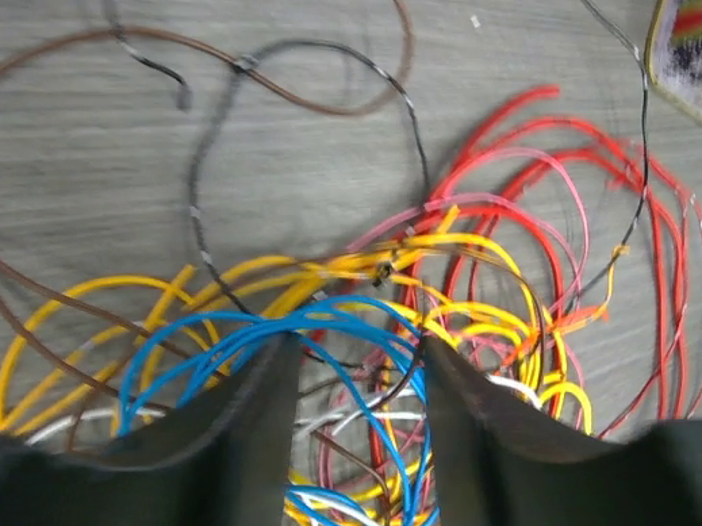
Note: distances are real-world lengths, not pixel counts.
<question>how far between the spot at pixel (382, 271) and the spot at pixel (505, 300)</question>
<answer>64 mm</answer>
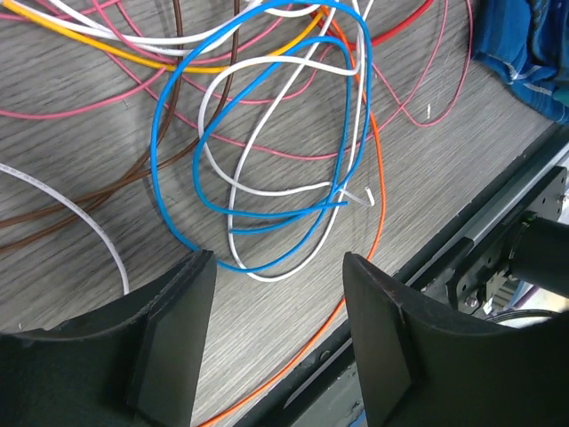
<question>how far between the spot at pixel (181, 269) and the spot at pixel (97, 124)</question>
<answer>55 mm</answer>
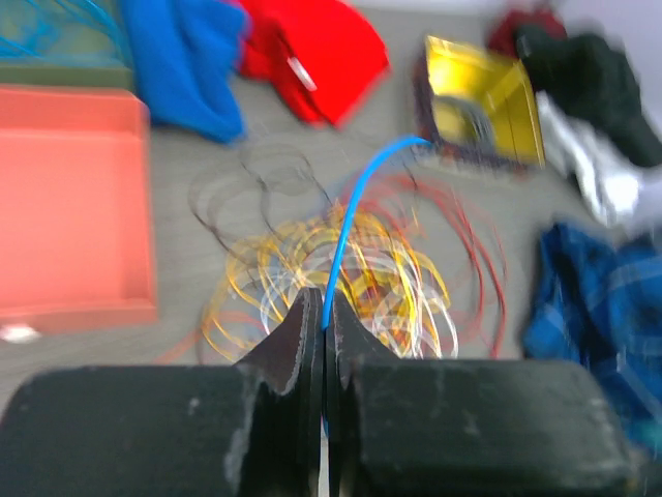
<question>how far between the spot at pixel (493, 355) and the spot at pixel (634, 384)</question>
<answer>142 mm</answer>
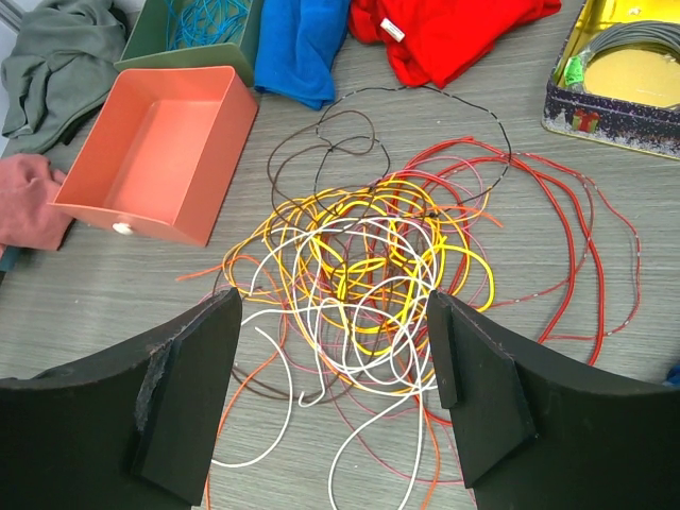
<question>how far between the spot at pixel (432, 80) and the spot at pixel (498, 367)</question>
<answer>402 mm</answer>
